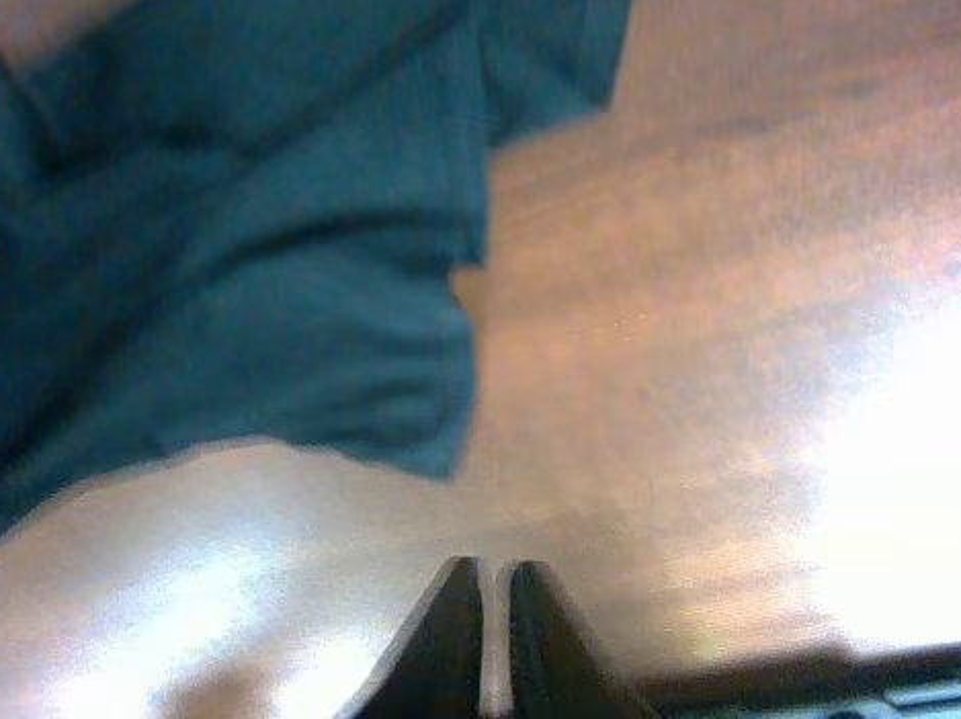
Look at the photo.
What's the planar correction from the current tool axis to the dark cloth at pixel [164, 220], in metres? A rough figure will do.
0.23 left; 0.04 down
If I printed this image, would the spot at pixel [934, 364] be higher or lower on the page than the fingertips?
higher
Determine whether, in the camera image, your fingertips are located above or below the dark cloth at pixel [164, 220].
below
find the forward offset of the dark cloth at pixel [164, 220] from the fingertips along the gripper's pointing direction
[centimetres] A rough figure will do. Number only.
38
